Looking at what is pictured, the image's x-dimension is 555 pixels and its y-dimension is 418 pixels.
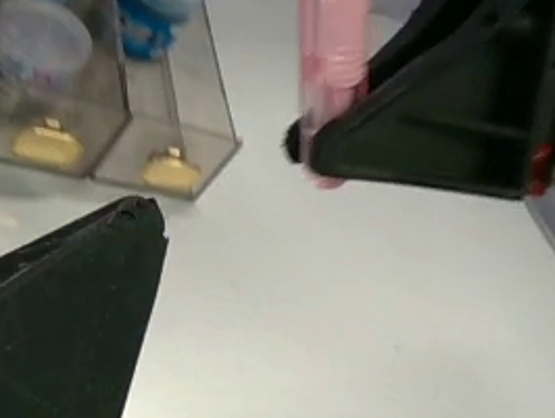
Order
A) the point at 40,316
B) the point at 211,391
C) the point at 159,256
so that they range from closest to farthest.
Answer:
the point at 40,316 → the point at 159,256 → the point at 211,391

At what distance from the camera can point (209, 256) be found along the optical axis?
57.6 cm

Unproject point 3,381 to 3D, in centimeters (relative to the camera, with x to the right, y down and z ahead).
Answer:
(-3.2, 2.0, 10.8)

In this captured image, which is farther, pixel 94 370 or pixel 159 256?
pixel 159 256

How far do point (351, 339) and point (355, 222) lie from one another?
12.2 centimetres

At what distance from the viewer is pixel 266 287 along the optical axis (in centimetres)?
58.7

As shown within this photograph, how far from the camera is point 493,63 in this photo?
27.9 cm

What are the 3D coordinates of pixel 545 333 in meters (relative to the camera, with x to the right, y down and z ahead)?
(0.248, 0.117, 0.743)

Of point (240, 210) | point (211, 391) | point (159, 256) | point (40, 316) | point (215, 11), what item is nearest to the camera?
point (40, 316)

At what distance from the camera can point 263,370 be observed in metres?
0.54

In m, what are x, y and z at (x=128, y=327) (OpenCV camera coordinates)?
(-0.024, 0.019, 0.145)

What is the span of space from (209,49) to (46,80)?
132 millimetres

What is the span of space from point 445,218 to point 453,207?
2.9cm

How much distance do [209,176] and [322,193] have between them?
0.14m

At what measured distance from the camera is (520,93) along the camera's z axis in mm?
284

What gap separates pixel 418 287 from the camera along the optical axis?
67.9 centimetres

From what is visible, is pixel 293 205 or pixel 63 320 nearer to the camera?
pixel 63 320

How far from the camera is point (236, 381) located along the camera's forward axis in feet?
1.72

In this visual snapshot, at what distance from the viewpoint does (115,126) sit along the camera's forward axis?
0.52 m

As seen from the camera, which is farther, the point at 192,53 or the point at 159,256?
the point at 192,53

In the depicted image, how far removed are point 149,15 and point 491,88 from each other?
39.9 centimetres

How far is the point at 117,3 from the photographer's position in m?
0.63

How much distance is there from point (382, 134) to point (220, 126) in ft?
1.03
